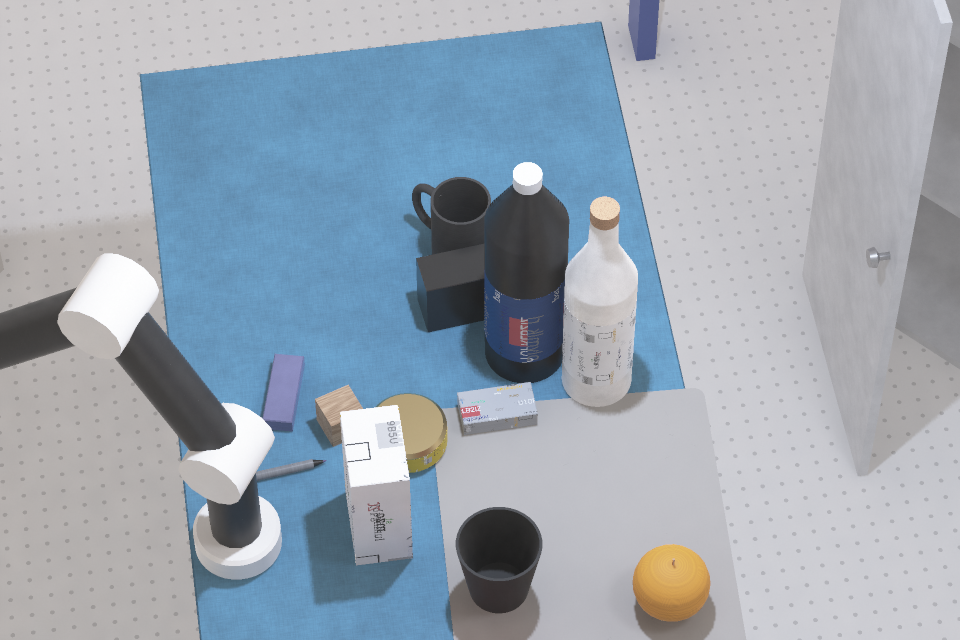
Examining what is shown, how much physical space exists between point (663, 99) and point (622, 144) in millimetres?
1181

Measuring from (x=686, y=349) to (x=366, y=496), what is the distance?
54.92 inches

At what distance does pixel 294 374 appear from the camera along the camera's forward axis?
10.600ft

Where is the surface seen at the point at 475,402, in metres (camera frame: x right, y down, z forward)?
(-0.005, 0.089, 3.202)

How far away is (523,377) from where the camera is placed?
323.6cm

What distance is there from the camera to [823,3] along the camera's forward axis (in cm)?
472.1

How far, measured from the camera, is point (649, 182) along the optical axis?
451.1 cm

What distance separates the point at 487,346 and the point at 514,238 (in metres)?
0.219

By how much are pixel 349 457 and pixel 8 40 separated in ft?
6.141

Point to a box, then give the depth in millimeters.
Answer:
(497, 408), 3198 millimeters

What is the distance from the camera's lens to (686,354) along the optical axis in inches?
170.31

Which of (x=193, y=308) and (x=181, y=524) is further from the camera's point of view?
(x=181, y=524)

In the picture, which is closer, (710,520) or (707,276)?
(710,520)

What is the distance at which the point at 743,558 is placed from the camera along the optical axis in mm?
4125

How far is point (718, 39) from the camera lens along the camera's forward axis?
467.7 centimetres

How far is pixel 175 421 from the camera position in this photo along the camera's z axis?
2.926 metres

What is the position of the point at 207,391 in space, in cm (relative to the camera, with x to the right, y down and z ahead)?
(-26.8, 7.0, 293.4)

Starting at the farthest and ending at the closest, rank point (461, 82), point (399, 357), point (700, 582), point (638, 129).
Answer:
1. point (638, 129)
2. point (461, 82)
3. point (399, 357)
4. point (700, 582)

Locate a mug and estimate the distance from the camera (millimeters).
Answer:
(454, 212), 3327 millimeters
